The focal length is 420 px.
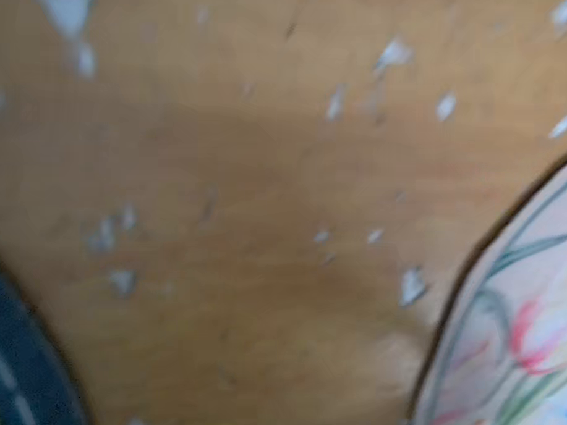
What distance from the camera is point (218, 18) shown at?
82mm

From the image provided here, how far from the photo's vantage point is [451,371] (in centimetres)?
9.6

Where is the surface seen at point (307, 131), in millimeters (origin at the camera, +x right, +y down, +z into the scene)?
(6, -14, 86)

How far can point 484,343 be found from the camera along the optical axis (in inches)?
3.78

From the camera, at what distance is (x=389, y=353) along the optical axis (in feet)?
0.308

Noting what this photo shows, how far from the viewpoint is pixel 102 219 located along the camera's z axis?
0.280 ft

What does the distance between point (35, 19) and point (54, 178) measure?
0.073 feet

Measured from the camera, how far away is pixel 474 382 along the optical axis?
0.098m

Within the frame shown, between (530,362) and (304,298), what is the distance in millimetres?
66

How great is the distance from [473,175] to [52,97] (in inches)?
3.11

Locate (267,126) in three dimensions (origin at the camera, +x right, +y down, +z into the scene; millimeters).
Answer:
(-2, -15, 85)

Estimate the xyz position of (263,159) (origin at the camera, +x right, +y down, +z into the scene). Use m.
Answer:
(-0.003, -0.009, 0.086)

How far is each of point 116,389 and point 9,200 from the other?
36mm

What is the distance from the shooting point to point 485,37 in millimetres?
86

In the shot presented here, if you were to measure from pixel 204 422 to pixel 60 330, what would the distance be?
1.24 inches

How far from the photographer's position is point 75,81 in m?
0.082

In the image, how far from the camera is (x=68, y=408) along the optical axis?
0.288 feet

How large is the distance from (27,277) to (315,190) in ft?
0.169
